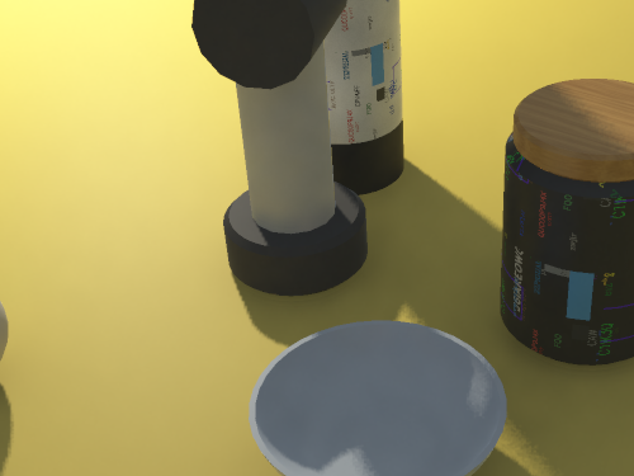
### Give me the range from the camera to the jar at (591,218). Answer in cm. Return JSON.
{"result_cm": 50.8}

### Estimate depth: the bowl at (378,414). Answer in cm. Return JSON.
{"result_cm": 54.2}

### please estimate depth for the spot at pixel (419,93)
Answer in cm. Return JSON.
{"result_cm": 83.6}

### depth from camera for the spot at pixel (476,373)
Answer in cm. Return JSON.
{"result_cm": 52.8}

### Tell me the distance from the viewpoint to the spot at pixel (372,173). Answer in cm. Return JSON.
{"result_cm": 71.4}

